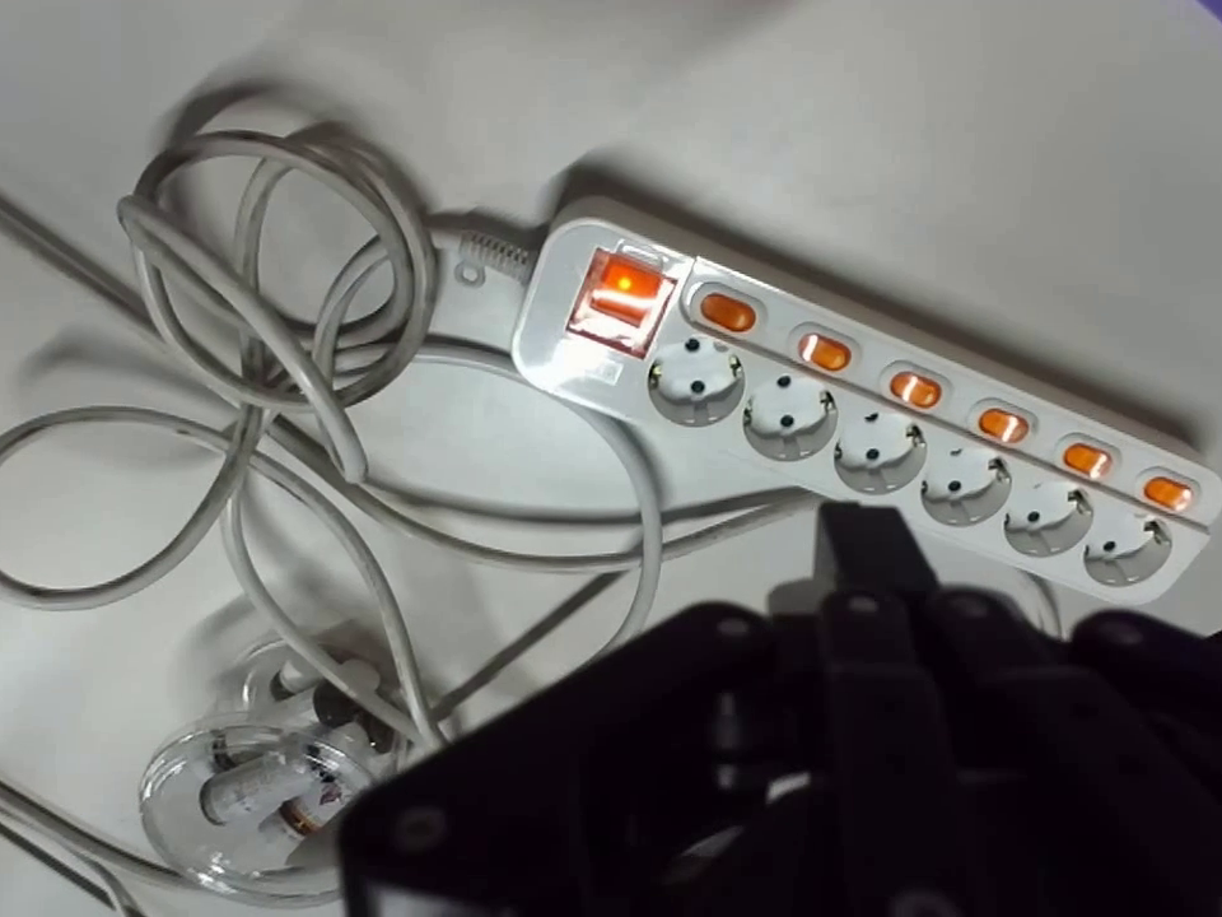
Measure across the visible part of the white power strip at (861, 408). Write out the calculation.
Physical size ≈ 31.3 cm
Edge pixels: (532, 278), (1204, 545)
Size in the image = √((1204 - 532)² + (545 - 278)²) = 723 px
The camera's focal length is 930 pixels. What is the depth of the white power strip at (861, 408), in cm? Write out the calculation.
Depth = focal length × physical size / size in the image = 930 × 31.3 / 723 = 40.3 cm
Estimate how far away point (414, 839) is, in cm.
8.4
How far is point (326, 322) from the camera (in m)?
0.386
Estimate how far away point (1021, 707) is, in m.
0.099
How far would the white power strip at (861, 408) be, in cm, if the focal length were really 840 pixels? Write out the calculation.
Depth = focal length × physical size / size in the image = 840 × 31.3 / 723 = 36.4 cm
